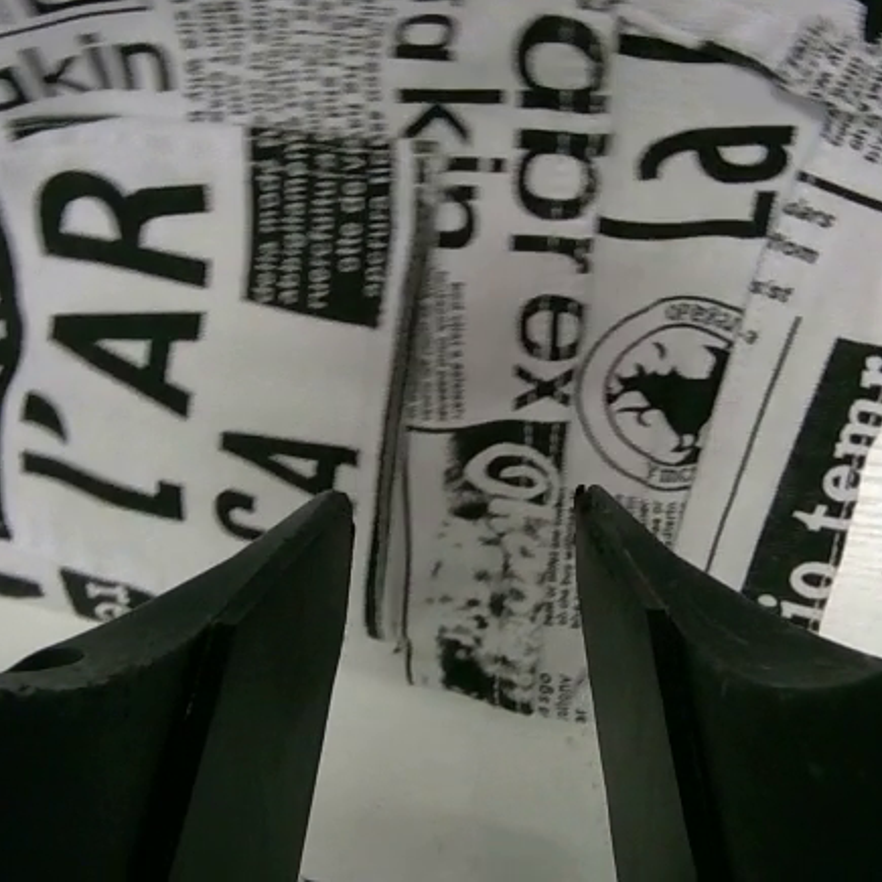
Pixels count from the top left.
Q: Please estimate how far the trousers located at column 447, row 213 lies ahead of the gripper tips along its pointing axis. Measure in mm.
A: 66 mm.
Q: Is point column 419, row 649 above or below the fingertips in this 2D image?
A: Below.
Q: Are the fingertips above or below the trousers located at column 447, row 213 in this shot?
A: Below.
